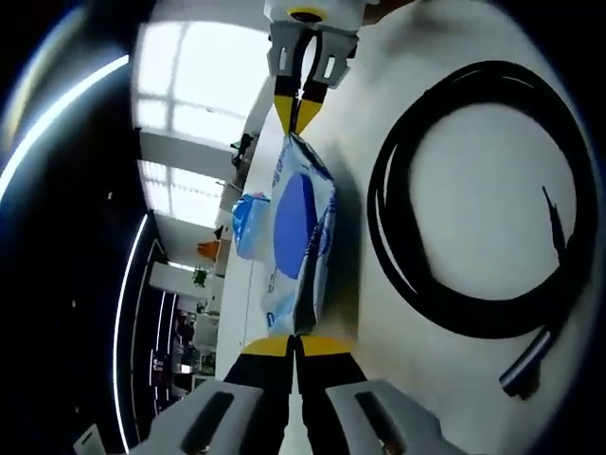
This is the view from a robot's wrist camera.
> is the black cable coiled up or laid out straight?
It's coiled up in a loop.
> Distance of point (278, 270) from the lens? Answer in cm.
Approximately 20.0 cm.
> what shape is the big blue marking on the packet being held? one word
Oval
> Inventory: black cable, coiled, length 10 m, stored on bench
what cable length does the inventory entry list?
10 m
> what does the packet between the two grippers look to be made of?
It looks like thin, flexible plastic film.
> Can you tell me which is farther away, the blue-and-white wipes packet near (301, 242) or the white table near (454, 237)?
The blue-and-white wipes packet is deeper.
